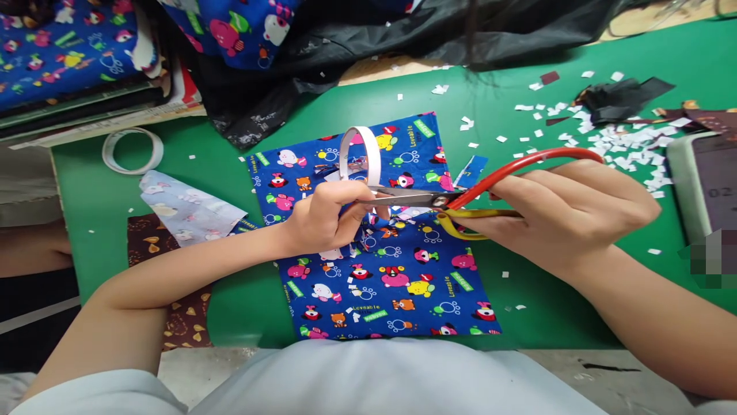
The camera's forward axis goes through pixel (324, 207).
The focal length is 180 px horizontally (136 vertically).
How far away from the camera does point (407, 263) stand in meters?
0.199

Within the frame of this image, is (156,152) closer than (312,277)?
No

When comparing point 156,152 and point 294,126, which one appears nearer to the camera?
point 294,126

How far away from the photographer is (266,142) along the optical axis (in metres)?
0.223

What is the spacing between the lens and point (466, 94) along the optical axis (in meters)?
0.188

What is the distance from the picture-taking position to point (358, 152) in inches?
7.81

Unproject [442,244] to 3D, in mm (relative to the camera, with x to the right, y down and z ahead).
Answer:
(123, 52, 192)

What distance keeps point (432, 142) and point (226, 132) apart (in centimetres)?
23.9

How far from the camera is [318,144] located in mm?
205

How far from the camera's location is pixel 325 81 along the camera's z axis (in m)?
0.205

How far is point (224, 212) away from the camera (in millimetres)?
220

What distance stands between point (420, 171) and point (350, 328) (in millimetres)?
240

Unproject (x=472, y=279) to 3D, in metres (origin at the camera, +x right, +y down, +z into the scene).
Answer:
(0.151, 0.097, 0.186)

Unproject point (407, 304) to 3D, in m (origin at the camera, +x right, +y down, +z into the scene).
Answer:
(0.090, 0.139, 0.198)

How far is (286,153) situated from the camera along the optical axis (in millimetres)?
212

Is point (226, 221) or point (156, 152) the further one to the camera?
point (156, 152)

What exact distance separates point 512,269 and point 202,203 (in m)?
0.355

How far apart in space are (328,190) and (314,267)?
0.505 feet

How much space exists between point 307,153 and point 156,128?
0.222m

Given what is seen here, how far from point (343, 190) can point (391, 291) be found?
178 mm

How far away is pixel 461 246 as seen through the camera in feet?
0.615
